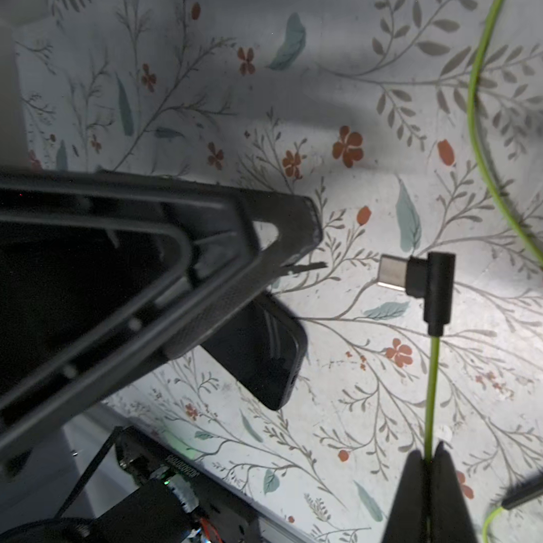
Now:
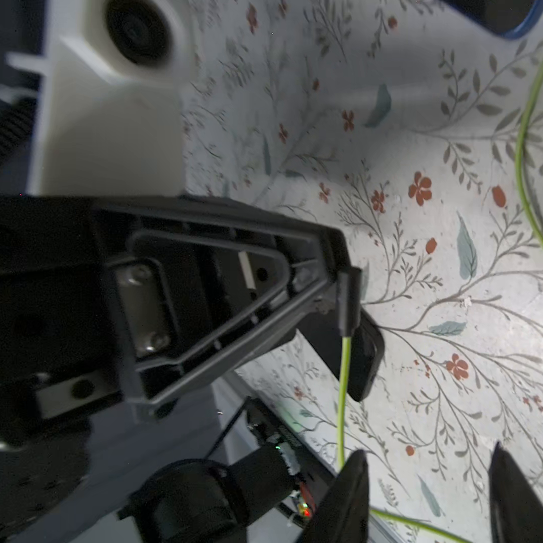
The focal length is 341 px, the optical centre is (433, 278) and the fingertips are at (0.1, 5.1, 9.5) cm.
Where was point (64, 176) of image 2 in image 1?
out of view
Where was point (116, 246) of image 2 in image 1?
out of view
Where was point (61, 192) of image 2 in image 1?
out of view
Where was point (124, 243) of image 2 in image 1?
out of view
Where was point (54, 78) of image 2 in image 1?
out of view
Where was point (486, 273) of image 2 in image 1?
[432, 242]
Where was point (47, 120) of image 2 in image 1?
out of view
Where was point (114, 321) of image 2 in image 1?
out of view
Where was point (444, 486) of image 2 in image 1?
[385, 487]
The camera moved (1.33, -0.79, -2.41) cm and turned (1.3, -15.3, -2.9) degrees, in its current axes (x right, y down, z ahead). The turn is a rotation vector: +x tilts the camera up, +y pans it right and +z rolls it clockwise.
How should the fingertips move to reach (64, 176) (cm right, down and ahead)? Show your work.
In image 1: out of view, so can't triangulate
Depth by eye ≈ 10.1 cm
Right of the camera ≈ -11.0 cm
Down from the camera ≈ -2.8 cm
From the fingertips = (right, down, depth) - fingertips = (-11.0, -2.8, 10.1) - (0.1, 5.1, 9.5) = (-11.1, -7.9, 0.6) cm
Would closing now pinch that exact spot? no
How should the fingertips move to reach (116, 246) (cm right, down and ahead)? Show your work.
In image 1: out of view, so can't triangulate
Depth by eye ≈ 9.9 cm
Right of the camera = (x - centre x) × depth / focal length = (116 - 433) × 9.9 / 341 = -9.2 cm
Down from the camera = (y - centre y) × depth / focal length = (246 - 278) × 9.9 / 341 = -0.9 cm
From the fingertips = (right, down, depth) - fingertips = (-9.2, -0.9, 9.9) - (0.1, 5.1, 9.5) = (-9.3, -6.0, 0.4) cm
Would closing now pinch that exact spot? no
